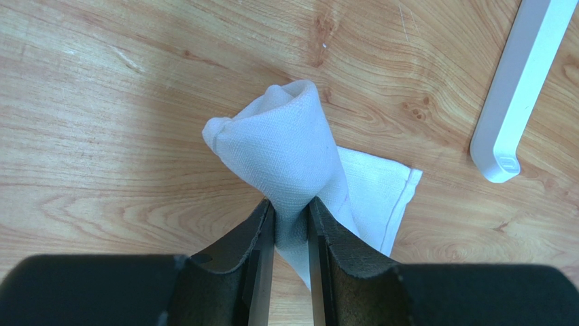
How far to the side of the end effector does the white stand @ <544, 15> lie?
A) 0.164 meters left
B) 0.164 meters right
B
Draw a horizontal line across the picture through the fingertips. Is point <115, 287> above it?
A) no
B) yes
A
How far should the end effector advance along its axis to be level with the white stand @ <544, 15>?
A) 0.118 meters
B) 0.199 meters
A
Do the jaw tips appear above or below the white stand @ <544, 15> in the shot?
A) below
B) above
A
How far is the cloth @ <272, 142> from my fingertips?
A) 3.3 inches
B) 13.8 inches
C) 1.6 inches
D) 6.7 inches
C
